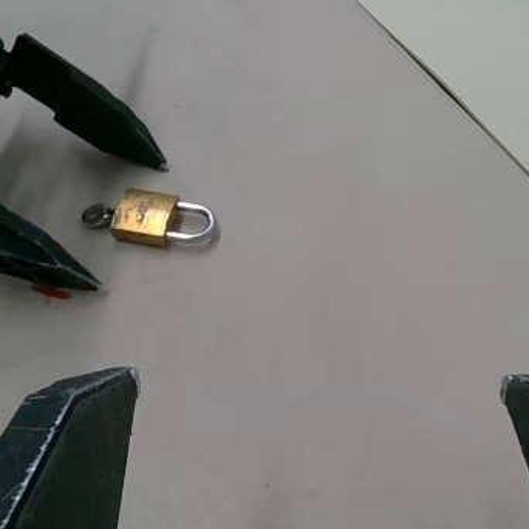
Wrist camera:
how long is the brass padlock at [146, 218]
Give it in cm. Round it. Maybe 6 cm.
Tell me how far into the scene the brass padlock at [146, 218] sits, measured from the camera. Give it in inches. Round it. The camera is 10 in from the brass padlock at [146, 218].
